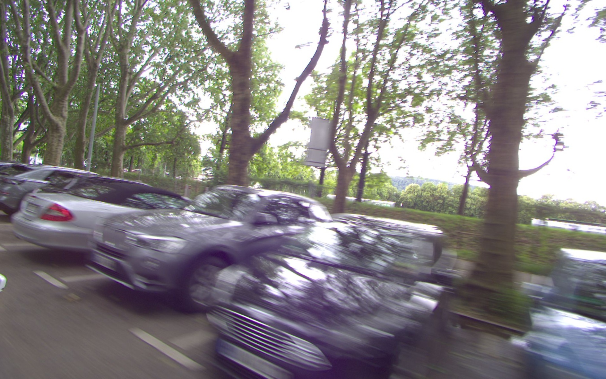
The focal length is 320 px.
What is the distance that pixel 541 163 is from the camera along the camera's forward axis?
497 inches

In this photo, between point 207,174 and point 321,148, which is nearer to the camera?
point 321,148

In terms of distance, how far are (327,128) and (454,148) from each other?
2215cm

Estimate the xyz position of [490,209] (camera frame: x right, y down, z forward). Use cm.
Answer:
(354, 36, 598)

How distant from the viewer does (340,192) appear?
1544 centimetres

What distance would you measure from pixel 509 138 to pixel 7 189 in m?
11.4

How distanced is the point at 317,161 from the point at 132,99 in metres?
34.0

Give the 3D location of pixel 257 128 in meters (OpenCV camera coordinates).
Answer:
(-5.27, -6.66, 36.47)

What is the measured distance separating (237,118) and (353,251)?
6.29 metres

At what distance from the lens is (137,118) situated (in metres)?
28.3

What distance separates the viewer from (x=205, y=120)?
3596cm

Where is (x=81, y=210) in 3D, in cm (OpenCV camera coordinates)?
(-348, 32, 497)

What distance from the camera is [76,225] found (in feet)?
16.2

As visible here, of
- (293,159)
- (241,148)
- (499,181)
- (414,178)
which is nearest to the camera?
(499,181)

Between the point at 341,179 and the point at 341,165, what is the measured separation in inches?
24.9

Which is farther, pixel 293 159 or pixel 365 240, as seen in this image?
pixel 293 159

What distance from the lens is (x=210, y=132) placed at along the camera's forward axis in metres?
43.0

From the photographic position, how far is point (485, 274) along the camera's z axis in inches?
229

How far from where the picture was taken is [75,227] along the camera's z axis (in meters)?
4.92

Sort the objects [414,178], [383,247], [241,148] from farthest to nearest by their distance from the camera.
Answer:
[414,178]
[241,148]
[383,247]

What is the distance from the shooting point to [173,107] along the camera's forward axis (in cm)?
3137

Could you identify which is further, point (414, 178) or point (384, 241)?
point (414, 178)

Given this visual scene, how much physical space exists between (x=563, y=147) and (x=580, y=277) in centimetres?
1321
